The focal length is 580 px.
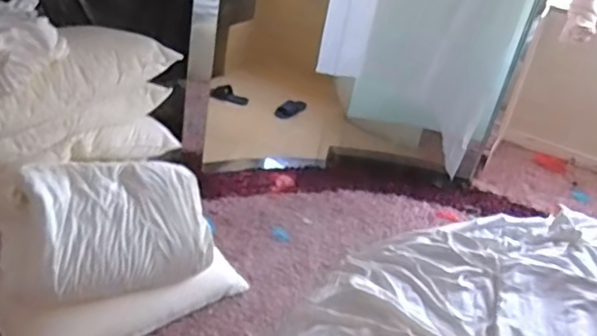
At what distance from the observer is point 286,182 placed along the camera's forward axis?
103.50 inches

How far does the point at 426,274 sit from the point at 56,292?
0.992 meters

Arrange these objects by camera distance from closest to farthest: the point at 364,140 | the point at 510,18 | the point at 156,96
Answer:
the point at 156,96 → the point at 510,18 → the point at 364,140

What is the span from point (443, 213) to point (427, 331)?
1.382 meters

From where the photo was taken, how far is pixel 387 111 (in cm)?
262.6

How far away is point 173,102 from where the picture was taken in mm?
2449

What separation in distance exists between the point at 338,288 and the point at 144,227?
2.088ft

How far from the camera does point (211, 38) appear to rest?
2317 mm

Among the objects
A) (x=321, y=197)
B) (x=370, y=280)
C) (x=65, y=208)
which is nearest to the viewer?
(x=370, y=280)

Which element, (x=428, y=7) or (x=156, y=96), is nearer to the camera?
(x=156, y=96)

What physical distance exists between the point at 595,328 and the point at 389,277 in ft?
1.622

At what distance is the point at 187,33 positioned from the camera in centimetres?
226.4

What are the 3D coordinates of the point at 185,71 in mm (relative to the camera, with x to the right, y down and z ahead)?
(-462, -393, 2363)

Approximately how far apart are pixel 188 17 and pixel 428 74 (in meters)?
1.042

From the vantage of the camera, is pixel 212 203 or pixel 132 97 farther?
pixel 212 203

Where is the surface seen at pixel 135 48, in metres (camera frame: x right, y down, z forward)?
(-0.539, -0.394, 1.905)

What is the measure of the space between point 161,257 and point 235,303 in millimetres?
386

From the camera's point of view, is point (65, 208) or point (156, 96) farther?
point (156, 96)

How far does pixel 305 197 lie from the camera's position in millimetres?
2570

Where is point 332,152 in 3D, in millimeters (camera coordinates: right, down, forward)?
(162, -73, 2747)

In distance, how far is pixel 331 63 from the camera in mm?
2479

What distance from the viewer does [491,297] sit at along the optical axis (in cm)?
141.9

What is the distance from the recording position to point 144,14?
2.211 metres
